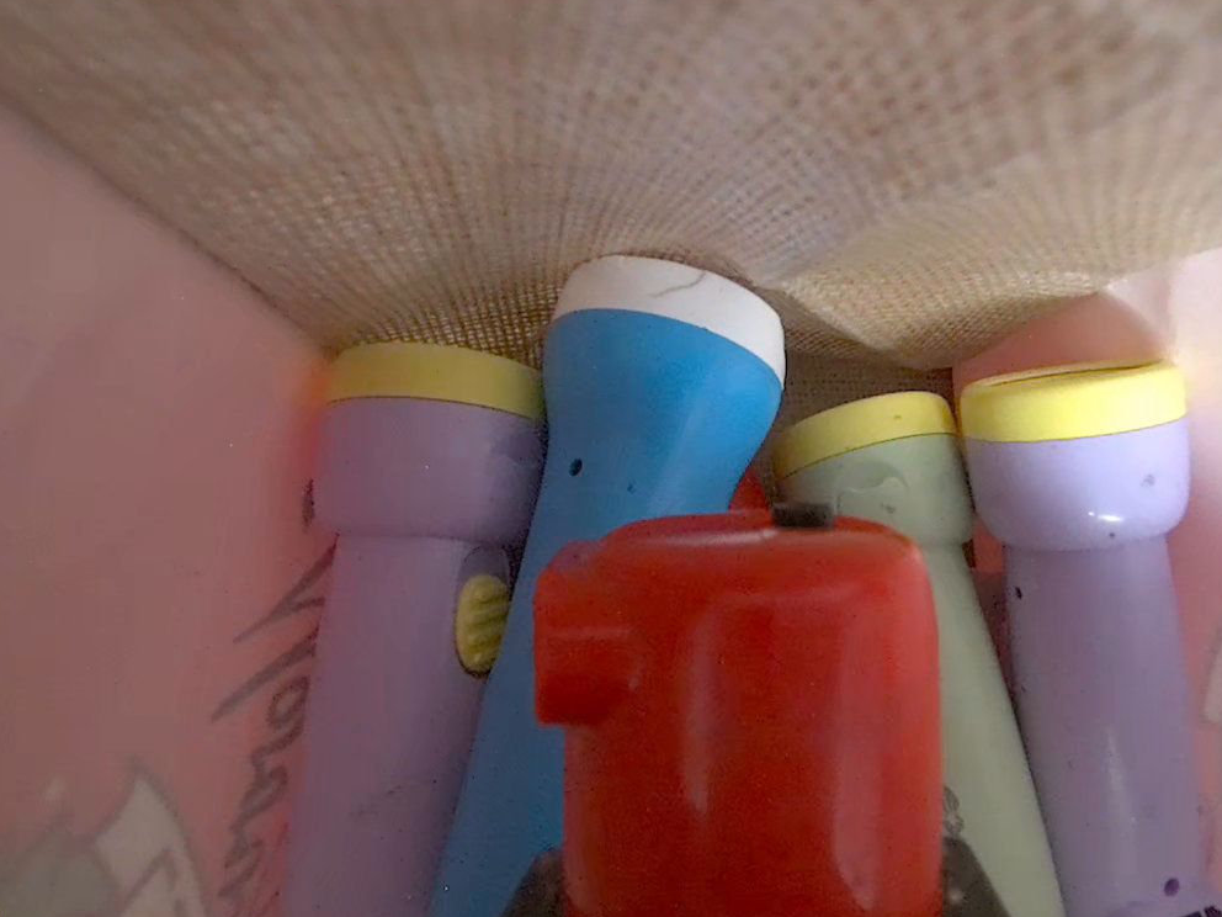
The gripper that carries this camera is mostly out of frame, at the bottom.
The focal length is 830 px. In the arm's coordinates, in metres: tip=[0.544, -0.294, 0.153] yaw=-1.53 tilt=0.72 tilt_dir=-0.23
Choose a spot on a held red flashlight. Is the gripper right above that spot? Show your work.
Held red flashlight: at (736, 749)
Spot straight below the gripper: (736, 905)
Gap right in the picture ≈ -0.008 m
Gap up in the picture ≈ 0.020 m
Picture right, in the arm's axes = (cos(yaw), sin(yaw)) = (cos(-1.53), sin(-1.53)) = (0.041, -0.999)
Picture up, in the arm's axes = (-sin(yaw), cos(yaw)) = (0.999, 0.041)
Move = gap right * picture right + gap up * picture up = -0.008 * (0.041, -0.999) + 0.020 * (0.999, 0.041) = (0.020, 0.009) m
Goal = tip + move = (0.544, -0.294) + (0.020, 0.009) = (0.564, -0.285) m
Distance to move = sqrt(0.020^2 + 0.009^2) = 0.022 m
Lined up (within 0.02 m)? 0.022 >= 0.02, so no
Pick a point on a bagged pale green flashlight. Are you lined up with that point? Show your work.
Bagged pale green flashlight: at (993, 730)
Spot straight below the gripper: (736, 905)
Gap right in the picture ≈ 0.070 m
Gap up in the picture ≈ 0.010 m
Picture right, in the arm's axes = (cos(yaw), sin(yaw)) = (cos(-1.53), sin(-1.53)) = (0.041, -0.999)
Picture up, in the arm's axes = (-sin(yaw), cos(yaw)) = (0.999, 0.041)
Move = gap right * picture right + gap up * picture up = 0.070 * (0.041, -0.999) + 0.010 * (0.999, 0.041) = (0.013, -0.070) m
Goal = tip + move = (0.544, -0.294) + (0.013, -0.070) = (0.557, -0.364) m
Distance to move = sqrt(0.013^2 + (-0.070)^2) = 0.071 m
Lined up (within 0.02 m)? 0.071 >= 0.02, so no
